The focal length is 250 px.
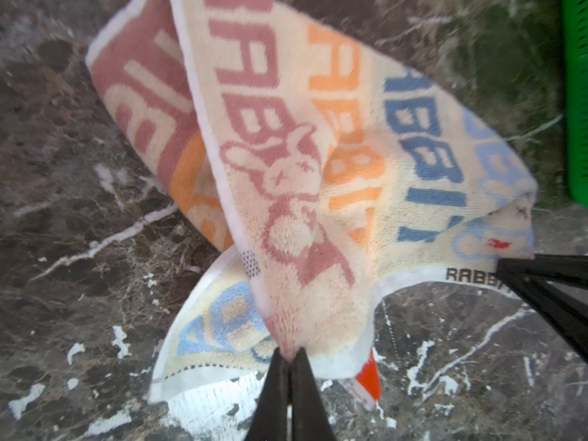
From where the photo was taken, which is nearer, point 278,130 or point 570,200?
point 278,130

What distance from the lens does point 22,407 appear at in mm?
141

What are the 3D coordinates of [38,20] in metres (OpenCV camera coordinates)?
(-0.141, -0.103, 0.132)

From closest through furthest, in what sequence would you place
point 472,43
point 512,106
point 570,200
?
point 472,43 < point 512,106 < point 570,200

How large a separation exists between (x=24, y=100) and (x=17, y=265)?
3.41 inches

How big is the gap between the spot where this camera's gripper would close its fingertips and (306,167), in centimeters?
8.5

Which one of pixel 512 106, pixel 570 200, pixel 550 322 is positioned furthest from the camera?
pixel 570 200

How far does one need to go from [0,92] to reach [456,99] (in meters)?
0.323

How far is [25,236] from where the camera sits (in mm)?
136

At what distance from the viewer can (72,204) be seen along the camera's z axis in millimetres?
142

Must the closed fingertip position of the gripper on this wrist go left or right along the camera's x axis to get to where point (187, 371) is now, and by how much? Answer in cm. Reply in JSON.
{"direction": "left", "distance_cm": 6.7}

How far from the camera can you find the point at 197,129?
0.469 ft

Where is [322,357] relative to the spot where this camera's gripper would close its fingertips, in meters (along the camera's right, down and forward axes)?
(0.015, 0.002, 0.009)

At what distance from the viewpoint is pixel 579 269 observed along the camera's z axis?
5.70 inches

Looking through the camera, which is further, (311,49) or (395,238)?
(395,238)

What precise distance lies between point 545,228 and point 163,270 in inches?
14.93

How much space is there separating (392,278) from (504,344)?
186 millimetres

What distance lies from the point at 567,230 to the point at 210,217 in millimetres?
388

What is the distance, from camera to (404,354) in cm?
22.9

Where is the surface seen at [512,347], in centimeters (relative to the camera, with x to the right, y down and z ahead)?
(23.6, 12.9, 27.5)

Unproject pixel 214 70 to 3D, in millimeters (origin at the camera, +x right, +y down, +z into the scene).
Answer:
(-43, -75, 131)

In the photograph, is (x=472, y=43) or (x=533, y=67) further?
(x=533, y=67)

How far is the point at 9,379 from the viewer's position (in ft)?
0.454

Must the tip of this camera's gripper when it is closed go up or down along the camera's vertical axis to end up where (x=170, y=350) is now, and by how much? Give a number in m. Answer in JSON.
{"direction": "down", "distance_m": 0.024}

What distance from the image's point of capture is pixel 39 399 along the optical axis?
143 mm

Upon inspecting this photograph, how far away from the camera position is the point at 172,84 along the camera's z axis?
14.1cm

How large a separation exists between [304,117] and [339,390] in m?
0.203
